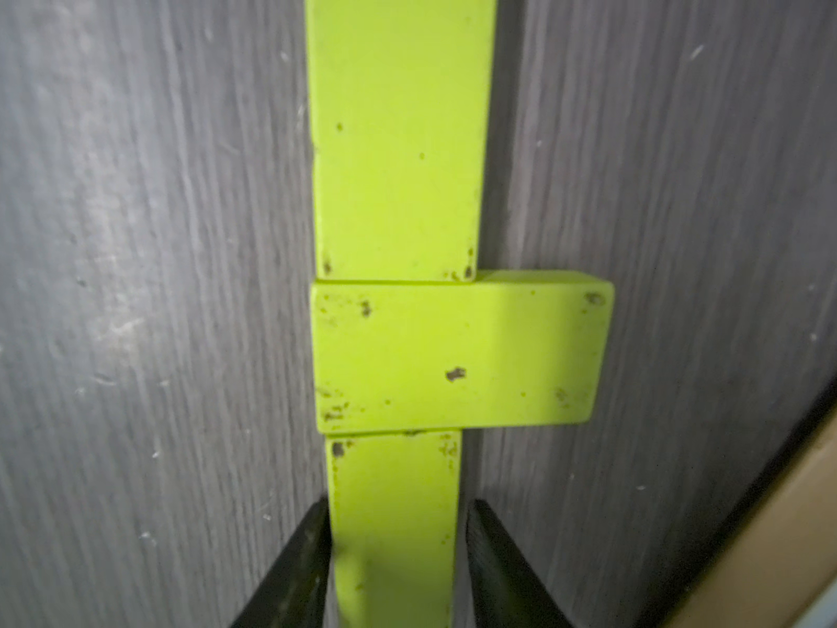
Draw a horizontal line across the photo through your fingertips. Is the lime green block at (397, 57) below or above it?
above
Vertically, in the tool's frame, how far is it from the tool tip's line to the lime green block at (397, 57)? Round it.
4 inches up
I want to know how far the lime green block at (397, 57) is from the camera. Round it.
2 inches
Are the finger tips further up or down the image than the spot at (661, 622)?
up
